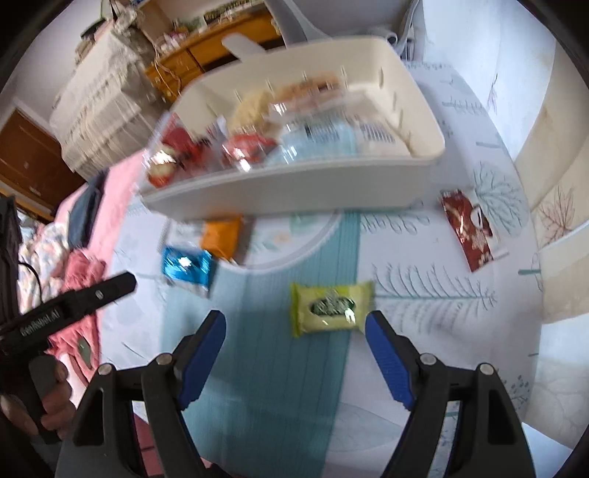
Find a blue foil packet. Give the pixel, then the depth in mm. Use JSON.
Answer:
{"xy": [187, 266], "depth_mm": 237}

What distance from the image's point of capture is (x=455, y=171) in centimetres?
19.4

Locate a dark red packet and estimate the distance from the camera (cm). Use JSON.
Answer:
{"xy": [469, 228], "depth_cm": 16.6}

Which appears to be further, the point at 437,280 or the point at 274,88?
the point at 274,88

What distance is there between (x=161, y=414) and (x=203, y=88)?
1.387 ft

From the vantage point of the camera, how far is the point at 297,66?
0.838ft

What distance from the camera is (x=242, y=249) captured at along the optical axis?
0.787 ft

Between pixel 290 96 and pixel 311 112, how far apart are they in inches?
1.38

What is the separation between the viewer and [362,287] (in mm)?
178

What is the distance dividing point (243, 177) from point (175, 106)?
0.749 ft

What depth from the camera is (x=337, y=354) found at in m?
0.18

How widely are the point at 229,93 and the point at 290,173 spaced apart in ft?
0.93

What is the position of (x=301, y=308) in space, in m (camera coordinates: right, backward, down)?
(0.005, -0.187, 0.048)

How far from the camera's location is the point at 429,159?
0.401 feet

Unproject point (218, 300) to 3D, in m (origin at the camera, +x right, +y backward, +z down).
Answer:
(-0.083, -0.230, 0.052)

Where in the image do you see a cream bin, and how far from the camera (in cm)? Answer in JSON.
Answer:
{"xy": [294, 191], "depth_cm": 18.7}

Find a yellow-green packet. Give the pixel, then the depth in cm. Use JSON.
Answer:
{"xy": [329, 305], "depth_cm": 17.9}

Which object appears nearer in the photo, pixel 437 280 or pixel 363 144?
pixel 363 144

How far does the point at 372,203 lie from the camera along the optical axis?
200 mm

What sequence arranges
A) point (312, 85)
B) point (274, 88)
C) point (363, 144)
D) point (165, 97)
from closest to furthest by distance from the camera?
point (363, 144) < point (312, 85) < point (274, 88) < point (165, 97)

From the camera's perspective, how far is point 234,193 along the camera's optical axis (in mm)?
194
